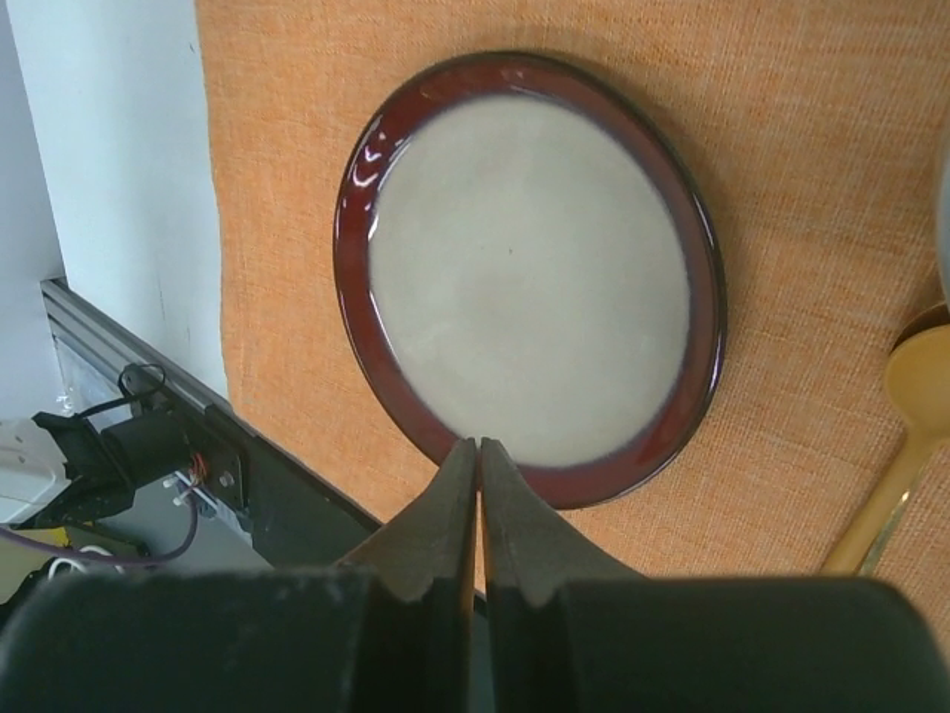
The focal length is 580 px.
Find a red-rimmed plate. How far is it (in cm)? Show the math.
Pixel: (529, 266)
Opposite edges: (456, 60), (603, 500)
Size in pixels = √((603 - 456)² + (500 - 60)²) = 464 px
Real size ≈ 19.6 cm
Depth = focal length × real size / size in pixels = 580 × 19.6 / 464 = 24.5 cm
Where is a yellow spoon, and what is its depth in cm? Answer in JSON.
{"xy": [918, 364], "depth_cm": 17.8}
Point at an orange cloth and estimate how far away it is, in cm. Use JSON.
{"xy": [803, 110], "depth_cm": 18.3}
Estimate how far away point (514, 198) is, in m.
0.249
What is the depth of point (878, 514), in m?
0.203
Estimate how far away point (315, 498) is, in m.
0.455
